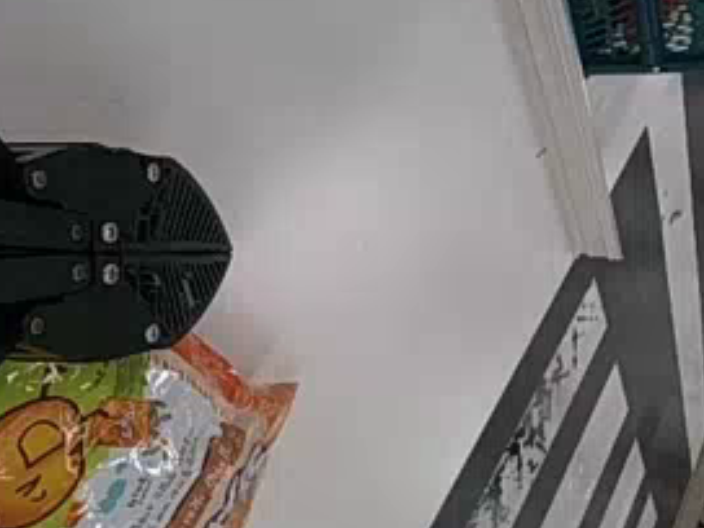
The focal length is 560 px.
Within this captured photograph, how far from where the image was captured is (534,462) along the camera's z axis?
2.45 metres

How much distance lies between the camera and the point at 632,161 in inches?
105.54

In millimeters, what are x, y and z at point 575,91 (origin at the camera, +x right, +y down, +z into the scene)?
(170, -131, 410)

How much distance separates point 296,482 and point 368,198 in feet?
0.55

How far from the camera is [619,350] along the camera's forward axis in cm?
304.0

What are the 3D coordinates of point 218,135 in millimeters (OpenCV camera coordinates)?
(-58, -57, 252)

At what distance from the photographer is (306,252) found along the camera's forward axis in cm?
30.0

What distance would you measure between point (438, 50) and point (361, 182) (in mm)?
103

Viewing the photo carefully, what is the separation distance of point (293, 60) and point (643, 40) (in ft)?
1.00

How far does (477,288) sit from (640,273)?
10.083ft

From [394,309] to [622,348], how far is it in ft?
10.30

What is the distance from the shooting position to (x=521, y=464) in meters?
2.37

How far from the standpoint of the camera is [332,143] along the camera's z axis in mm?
299

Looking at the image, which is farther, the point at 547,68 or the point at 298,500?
the point at 547,68

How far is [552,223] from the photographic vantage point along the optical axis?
1.639ft

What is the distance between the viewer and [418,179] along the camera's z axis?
1.163 feet

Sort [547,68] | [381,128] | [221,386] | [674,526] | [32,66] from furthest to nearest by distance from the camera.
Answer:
[674,526] > [547,68] > [381,128] > [221,386] > [32,66]

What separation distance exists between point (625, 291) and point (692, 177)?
4.035 feet

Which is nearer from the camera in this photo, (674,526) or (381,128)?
(381,128)

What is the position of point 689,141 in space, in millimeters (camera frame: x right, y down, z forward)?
(2138, -779, 3365)

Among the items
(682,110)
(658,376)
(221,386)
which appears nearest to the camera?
(221,386)

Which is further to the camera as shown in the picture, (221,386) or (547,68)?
(547,68)

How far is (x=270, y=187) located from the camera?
27.7 centimetres
